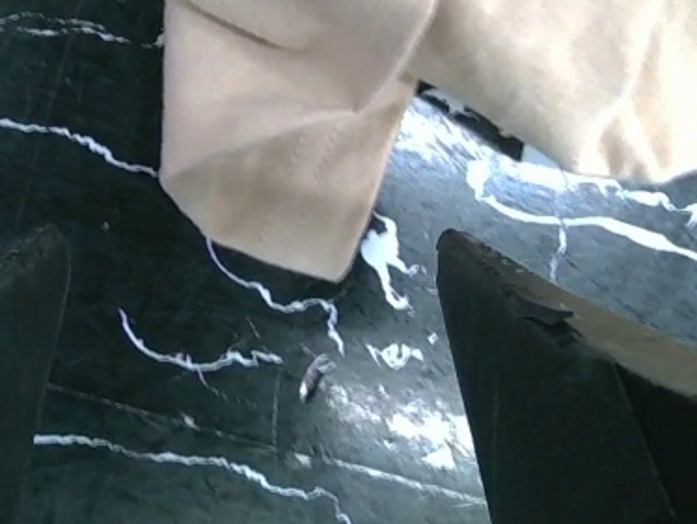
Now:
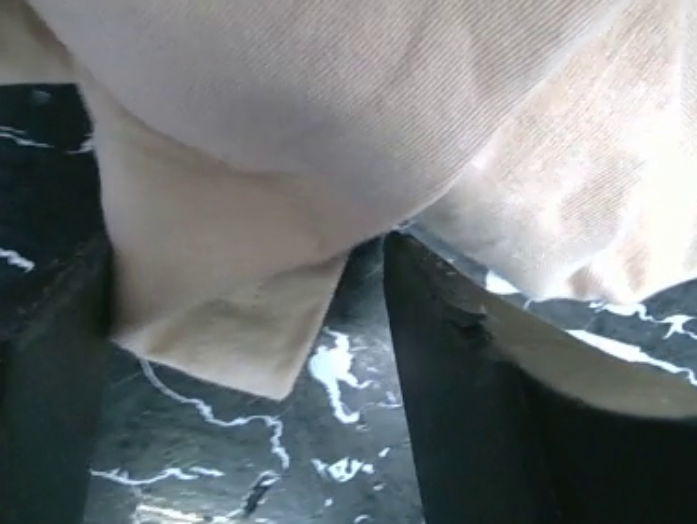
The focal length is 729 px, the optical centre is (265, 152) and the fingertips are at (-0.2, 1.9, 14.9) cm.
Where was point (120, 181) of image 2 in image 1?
[176, 63]
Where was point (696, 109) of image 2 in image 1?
out of view
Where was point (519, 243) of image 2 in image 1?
[537, 91]
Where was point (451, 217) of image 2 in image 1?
[471, 69]
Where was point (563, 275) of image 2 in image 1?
[591, 131]
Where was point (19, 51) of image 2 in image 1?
out of view
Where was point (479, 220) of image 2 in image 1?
[497, 69]
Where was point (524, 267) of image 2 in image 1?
[548, 120]
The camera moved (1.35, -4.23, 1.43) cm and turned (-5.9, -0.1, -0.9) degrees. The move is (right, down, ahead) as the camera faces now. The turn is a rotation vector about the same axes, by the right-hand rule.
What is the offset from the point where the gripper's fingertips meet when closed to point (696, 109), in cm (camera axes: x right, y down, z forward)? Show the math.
In image 1: out of view, so can't triangulate
Depth by eye ≈ 14.2 cm
Right of the camera = (x - centre x) · depth / focal length = (696 - 265) · 14.2 / 729 = 8.4 cm
Down from the camera = (y - centre y) · depth / focal length = (109 - 152) · 14.2 / 729 = -0.8 cm
Offset = (right, down, depth) - fingertips = (8.4, -0.8, 14.2) - (-0.2, 1.9, 14.9) = (8.6, -2.7, -0.7) cm
Would closing now pinch that exact spot? no
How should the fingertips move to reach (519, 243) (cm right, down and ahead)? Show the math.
In image 1: (537, 91)
Lens distortion: small
With the camera's turn undone = (537, 91) rotated by (5.9, 0.1, 0.9) degrees = (544, 19)
Shift in y = 19 - 243 = -224 px
Pixels from centre = 19 - 152 = -133 px
Depth = (focal length · move down - pixels from centre · move ahead) / shift = (729 · (-4.23) - (-133) · 1.43) / (-224) = (-3083.67 - (-190.19)) / (-224) = -2893.48 / (-224) = 12.9 cm
Right of the camera = (x - centre x) · depth / focal length = (519 - 265) · 12.9 / 729 = 4.5 cm
Down from the camera = (y - centre y) · depth / focal length = (243 - 152) · 12.9 / 729 = 1.6 cm
Offset = (right, down, depth) - fingertips = (4.5, 1.6, 12.9) - (-0.2, 1.9, 14.9) = (4.7, -0.3, -2.0) cm
Would closing now pinch that exact spot? maybe
